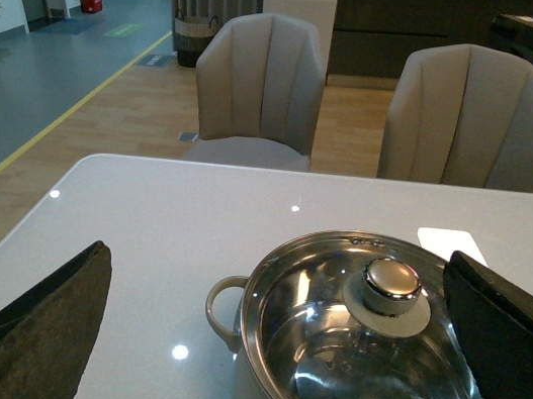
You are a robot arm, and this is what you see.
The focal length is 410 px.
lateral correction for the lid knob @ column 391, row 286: right
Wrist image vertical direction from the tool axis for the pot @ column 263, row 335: down
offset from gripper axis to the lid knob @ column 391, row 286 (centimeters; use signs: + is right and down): [11.0, 16.3]
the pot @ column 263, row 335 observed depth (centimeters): 34.9
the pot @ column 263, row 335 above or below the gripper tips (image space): below
